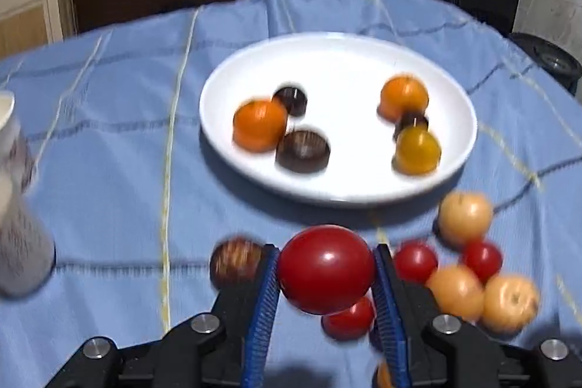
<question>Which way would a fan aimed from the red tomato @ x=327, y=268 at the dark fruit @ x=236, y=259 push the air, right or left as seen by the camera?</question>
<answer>Left</answer>
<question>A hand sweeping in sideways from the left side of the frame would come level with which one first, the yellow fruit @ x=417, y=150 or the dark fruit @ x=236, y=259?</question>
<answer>The dark fruit</answer>
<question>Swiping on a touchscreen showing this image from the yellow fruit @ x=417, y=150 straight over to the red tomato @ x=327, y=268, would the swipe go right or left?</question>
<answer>Left</answer>
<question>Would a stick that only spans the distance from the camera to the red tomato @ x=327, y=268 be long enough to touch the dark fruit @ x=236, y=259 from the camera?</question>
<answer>No</answer>
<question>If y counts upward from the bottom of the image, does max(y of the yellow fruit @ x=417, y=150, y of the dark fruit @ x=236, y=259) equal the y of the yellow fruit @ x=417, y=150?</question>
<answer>Yes</answer>
